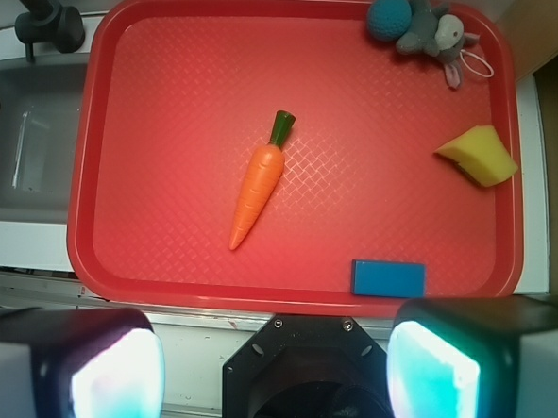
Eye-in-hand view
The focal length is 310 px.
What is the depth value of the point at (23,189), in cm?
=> 28.5 centimeters
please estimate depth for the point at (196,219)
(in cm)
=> 27.7 centimeters
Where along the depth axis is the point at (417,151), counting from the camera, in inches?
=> 11.4 inches
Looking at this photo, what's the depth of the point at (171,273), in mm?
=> 271 millimeters
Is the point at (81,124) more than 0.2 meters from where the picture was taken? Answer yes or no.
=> yes
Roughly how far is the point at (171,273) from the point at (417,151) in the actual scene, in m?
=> 0.250 meters
